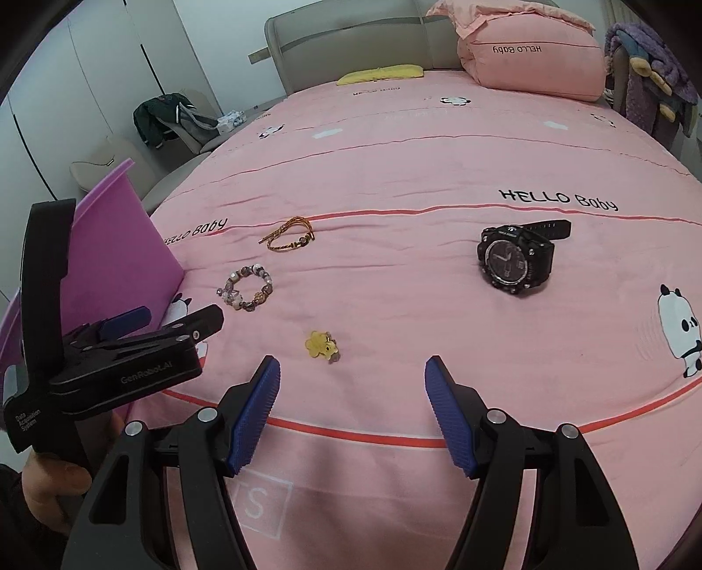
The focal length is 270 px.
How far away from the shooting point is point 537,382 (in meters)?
0.143

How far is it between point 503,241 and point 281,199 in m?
0.322

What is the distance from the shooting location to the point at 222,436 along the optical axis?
2.68 inches

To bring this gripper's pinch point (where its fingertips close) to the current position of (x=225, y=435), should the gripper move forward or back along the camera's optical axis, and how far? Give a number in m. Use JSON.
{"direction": "back", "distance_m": 0.061}

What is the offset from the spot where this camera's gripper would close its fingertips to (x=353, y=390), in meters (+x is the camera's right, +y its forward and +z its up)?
(0.000, 0.050, -0.026)

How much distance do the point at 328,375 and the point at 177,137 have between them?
1837 mm

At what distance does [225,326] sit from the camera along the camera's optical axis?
24.9cm

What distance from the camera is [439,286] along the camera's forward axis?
0.710ft

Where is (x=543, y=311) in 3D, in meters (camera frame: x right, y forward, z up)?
(0.151, 0.174, -0.010)

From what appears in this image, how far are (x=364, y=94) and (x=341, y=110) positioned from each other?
275 millimetres

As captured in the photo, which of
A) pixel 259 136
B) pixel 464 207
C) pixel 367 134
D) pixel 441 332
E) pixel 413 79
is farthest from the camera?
pixel 413 79

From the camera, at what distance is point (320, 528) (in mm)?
122

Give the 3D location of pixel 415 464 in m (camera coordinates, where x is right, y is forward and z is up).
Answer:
(0.037, 0.136, -0.098)

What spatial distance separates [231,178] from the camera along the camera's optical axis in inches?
20.97

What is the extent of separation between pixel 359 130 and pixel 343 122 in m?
0.130

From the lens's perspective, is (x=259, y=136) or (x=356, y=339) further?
(x=259, y=136)

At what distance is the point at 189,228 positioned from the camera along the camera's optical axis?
0.430 m

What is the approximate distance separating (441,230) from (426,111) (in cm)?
50.9

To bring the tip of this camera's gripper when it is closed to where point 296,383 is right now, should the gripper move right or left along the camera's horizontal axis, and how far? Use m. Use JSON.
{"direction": "left", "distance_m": 0.043}

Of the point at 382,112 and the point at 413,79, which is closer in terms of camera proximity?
the point at 382,112

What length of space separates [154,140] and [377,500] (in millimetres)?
1792

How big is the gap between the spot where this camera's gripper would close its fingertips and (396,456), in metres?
0.066

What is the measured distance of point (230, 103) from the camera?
1560 mm

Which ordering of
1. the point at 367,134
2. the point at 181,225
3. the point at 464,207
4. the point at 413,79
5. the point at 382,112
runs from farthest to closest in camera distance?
1. the point at 413,79
2. the point at 382,112
3. the point at 367,134
4. the point at 181,225
5. the point at 464,207

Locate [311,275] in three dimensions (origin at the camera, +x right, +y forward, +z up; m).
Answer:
(-0.040, 0.261, 0.024)
